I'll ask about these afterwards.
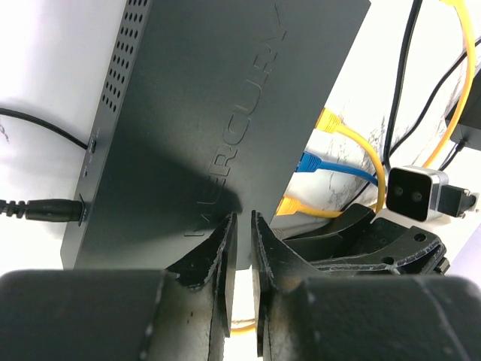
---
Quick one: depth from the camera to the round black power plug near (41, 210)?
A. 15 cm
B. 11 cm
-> B
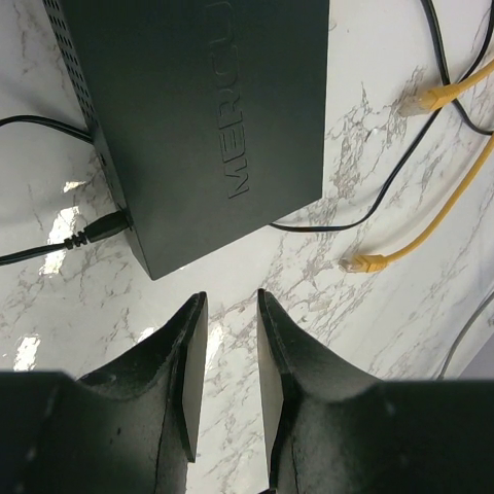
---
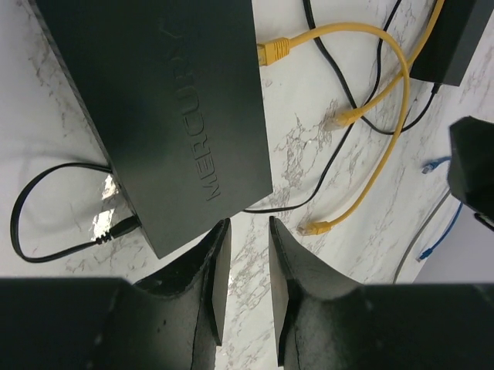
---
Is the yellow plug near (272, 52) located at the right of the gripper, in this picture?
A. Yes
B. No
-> A
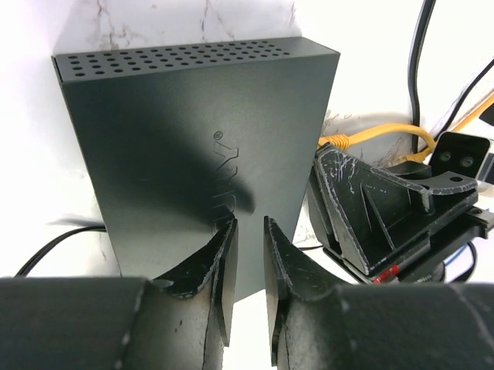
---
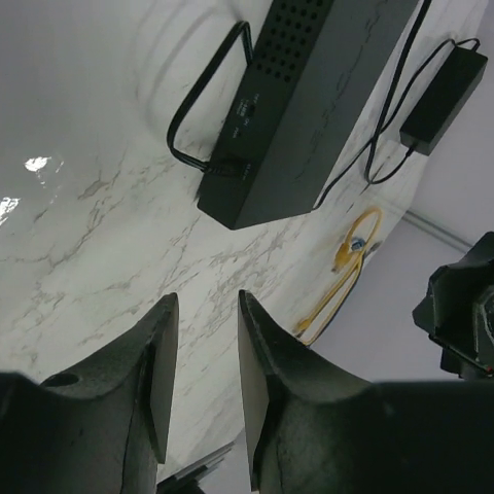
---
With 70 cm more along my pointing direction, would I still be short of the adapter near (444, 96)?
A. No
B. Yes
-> A
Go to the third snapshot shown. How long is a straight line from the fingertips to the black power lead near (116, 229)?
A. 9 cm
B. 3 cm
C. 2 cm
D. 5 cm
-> A
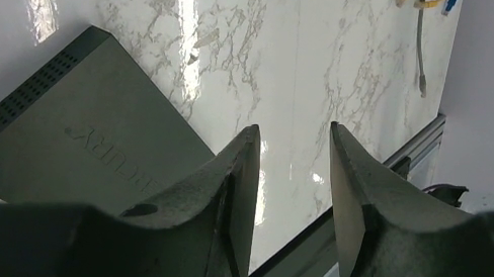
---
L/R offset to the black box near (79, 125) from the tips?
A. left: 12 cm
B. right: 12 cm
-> A
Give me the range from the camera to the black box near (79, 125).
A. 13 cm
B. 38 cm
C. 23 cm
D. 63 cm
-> C
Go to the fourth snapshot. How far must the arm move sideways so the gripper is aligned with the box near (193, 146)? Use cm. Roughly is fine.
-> Left: 2 cm.
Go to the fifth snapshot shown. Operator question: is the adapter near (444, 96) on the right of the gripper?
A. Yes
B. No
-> A
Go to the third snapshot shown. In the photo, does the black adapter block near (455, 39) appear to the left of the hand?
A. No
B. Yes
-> A
